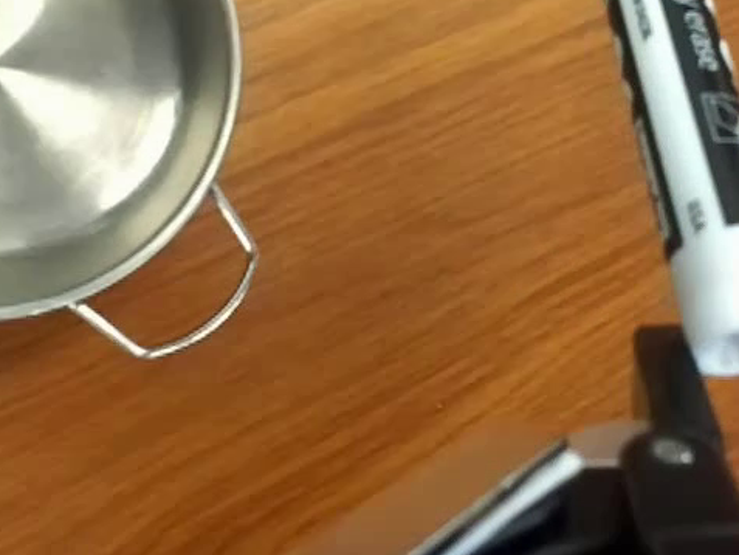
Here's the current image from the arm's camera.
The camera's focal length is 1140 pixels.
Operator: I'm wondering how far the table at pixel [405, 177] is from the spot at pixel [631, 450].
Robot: Approximately 189 mm.
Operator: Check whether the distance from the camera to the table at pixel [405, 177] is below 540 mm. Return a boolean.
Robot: true
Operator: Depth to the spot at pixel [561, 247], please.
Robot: 323 mm, roughly.
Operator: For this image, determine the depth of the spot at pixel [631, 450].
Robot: It's about 126 mm away.
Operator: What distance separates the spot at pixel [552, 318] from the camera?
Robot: Maybe 325 mm.
